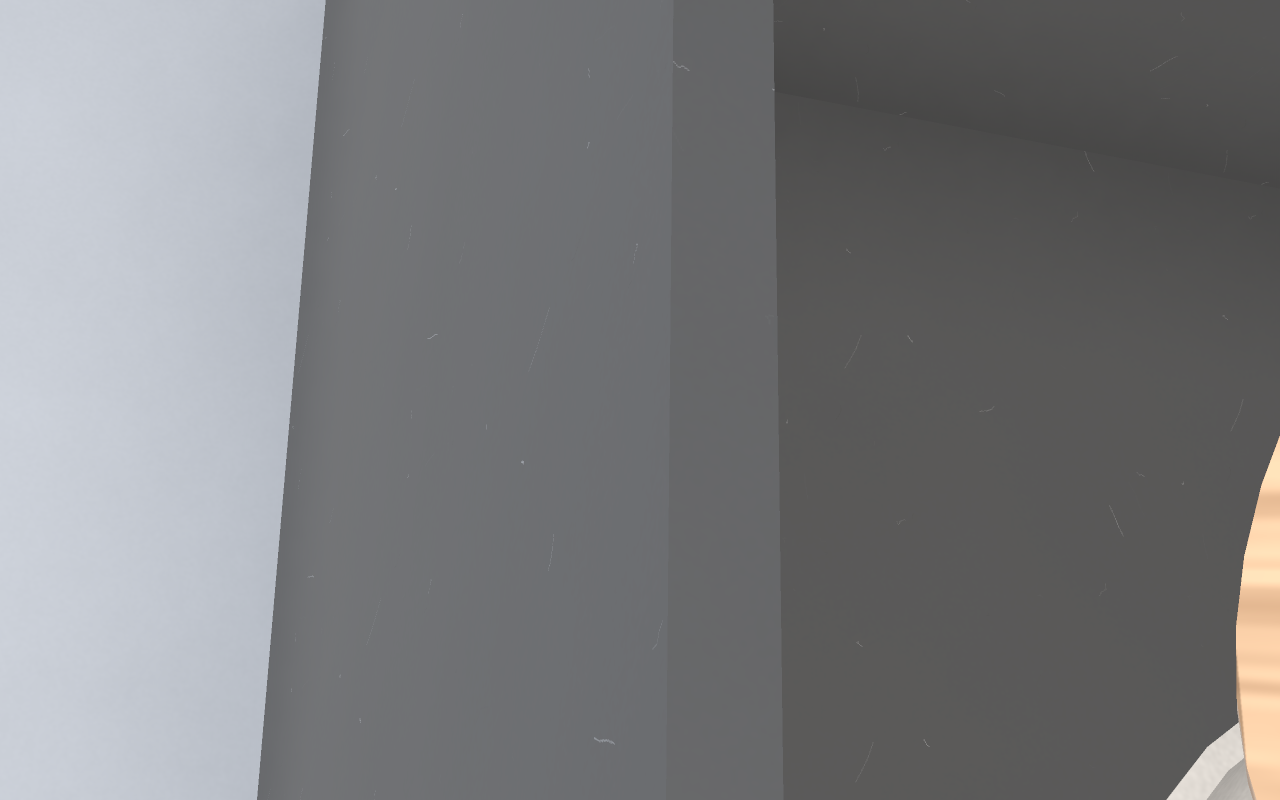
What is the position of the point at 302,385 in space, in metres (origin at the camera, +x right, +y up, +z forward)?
(-0.045, 0.002, 0.340)

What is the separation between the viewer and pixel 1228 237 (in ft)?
1.34

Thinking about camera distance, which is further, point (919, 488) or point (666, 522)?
point (919, 488)

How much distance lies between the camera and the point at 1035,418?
0.38m

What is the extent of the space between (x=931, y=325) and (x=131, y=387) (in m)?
0.12

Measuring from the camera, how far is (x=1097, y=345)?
39.2cm

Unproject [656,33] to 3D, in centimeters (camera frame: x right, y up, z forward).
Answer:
(0.1, 2.7, 18.5)

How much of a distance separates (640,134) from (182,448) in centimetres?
17.0

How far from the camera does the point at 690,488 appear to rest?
164 millimetres

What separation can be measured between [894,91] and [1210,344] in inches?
2.50

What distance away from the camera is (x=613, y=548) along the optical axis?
0.573ft

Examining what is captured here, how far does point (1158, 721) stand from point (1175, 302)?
0.07 m

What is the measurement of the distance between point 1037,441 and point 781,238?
0.05 metres

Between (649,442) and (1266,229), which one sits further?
(1266,229)

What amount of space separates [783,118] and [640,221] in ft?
0.70

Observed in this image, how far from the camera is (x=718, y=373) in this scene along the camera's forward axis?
0.553 feet

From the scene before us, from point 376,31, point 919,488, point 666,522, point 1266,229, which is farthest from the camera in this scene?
point 1266,229

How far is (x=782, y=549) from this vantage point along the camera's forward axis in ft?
1.18

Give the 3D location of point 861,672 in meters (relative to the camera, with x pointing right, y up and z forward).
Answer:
(0.031, -0.038, 0.354)

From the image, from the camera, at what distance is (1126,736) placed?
36.2 cm

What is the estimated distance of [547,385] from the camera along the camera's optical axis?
0.660ft

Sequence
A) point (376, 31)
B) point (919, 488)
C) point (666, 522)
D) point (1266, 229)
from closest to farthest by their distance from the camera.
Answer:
point (666, 522) → point (376, 31) → point (919, 488) → point (1266, 229)
